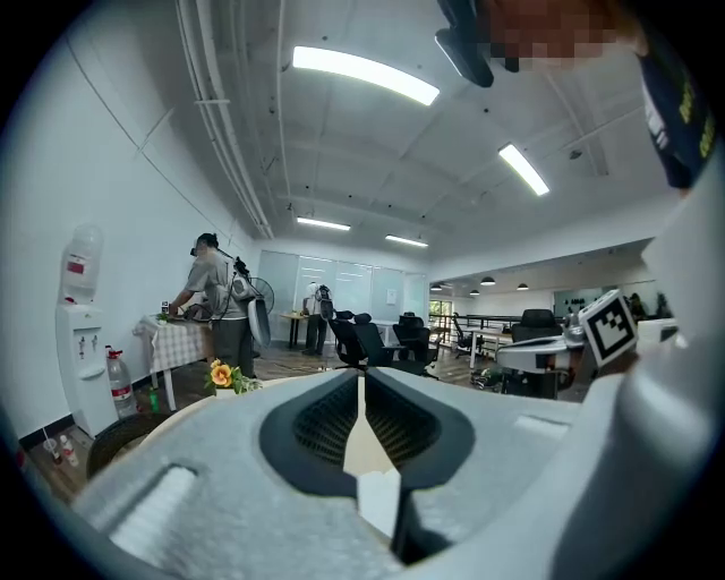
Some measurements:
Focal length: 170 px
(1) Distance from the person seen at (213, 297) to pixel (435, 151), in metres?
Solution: It comes to 3.648 metres.
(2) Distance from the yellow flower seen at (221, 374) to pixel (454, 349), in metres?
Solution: It comes to 5.103 metres.
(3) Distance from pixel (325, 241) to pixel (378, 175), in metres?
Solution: It comes to 2.348 metres.
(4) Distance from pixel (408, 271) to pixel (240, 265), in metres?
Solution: It comes to 4.926 metres.
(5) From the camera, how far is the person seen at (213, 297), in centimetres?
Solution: The person seen at (213, 297) sits about 109.1 centimetres away.
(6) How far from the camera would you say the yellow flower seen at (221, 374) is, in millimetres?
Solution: Depth: 376 millimetres.
